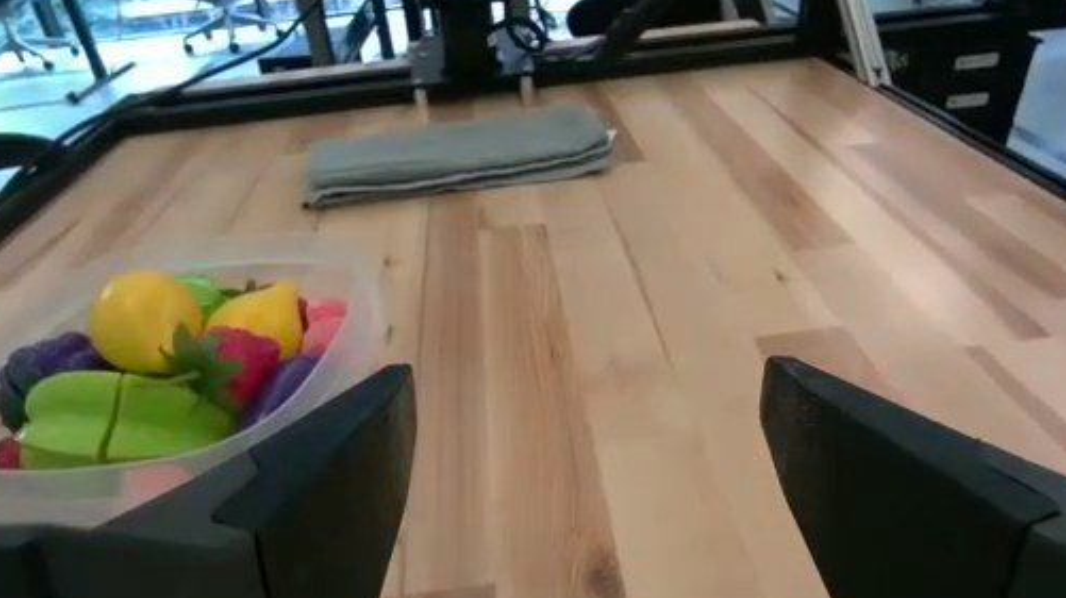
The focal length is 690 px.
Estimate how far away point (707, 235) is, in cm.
42.6
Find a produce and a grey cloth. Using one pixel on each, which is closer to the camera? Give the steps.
Produce: pixel (143, 307), depth ≈ 28.4 cm
Grey cloth: pixel (550, 145), depth ≈ 54.1 cm
Depths: 28.4 < 54.1
Closer to the camera: produce
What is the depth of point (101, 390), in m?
0.267
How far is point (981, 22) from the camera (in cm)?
70.9
